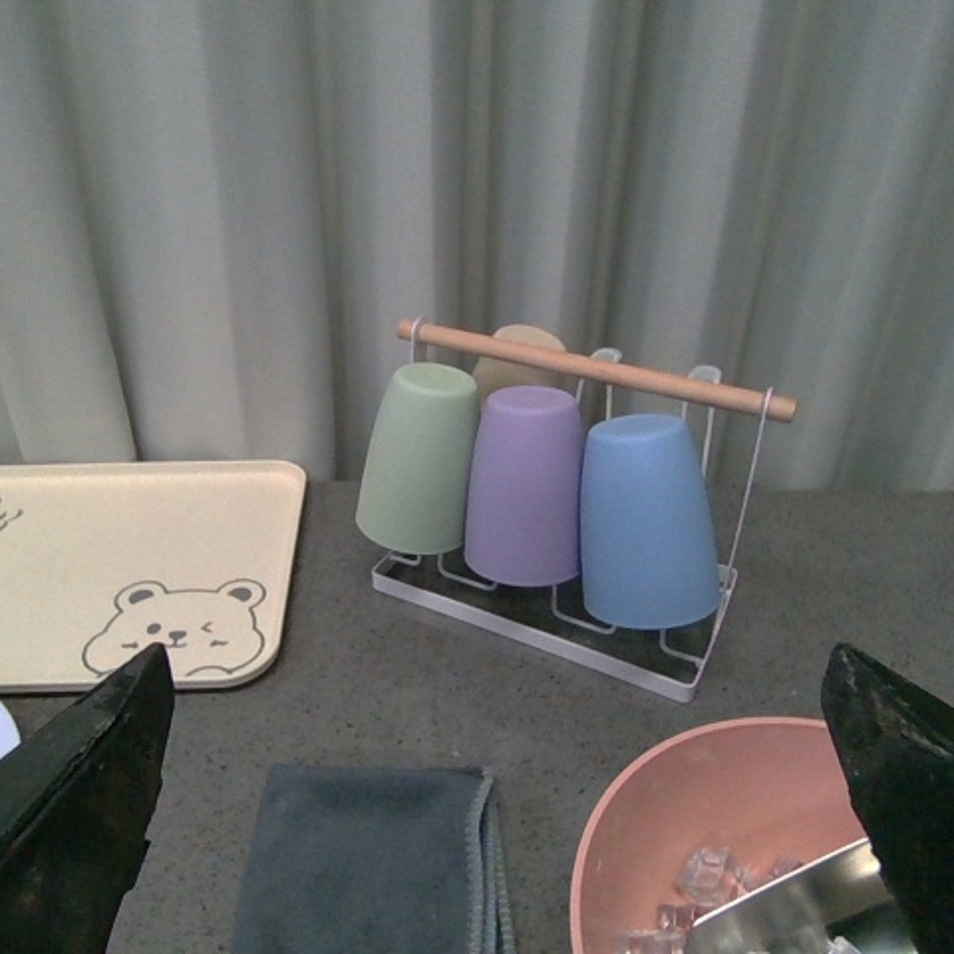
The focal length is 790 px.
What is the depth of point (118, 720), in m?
0.082
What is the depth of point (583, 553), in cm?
46.5
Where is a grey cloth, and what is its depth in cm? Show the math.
Position in the image: (370, 859)
Endpoints: (249, 859), (501, 859)
Size in pixels = 501 - 249 = 252 px
Actual size ≈ 12.2 cm
Distance from the camera = focal length * actual size / size in pixels = 790 * 12.2 / 252 = 38.2 cm
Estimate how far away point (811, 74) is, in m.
0.579
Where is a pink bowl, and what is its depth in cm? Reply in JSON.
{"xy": [756, 786], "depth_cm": 33.9}
